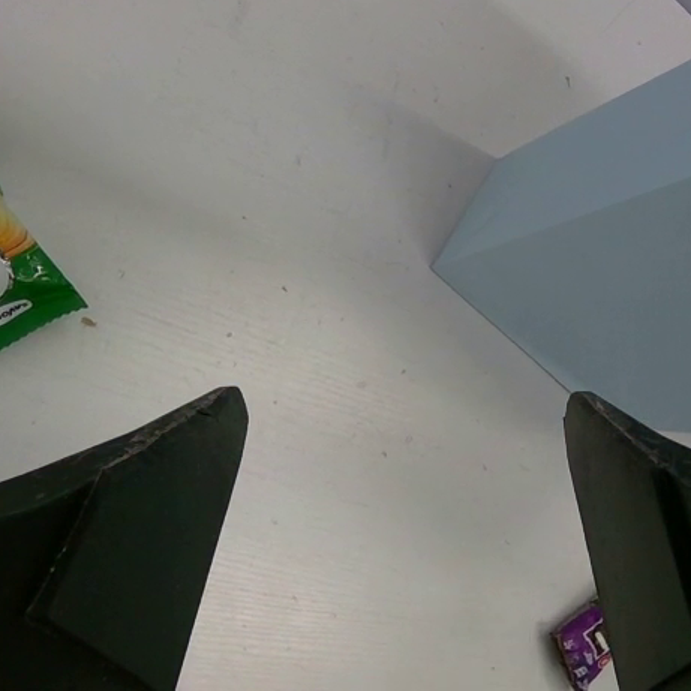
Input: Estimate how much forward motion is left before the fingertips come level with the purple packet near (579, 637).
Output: approximately 2.0cm
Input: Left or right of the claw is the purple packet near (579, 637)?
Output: right
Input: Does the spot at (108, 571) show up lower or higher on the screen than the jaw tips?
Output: lower
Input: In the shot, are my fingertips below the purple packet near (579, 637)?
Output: no
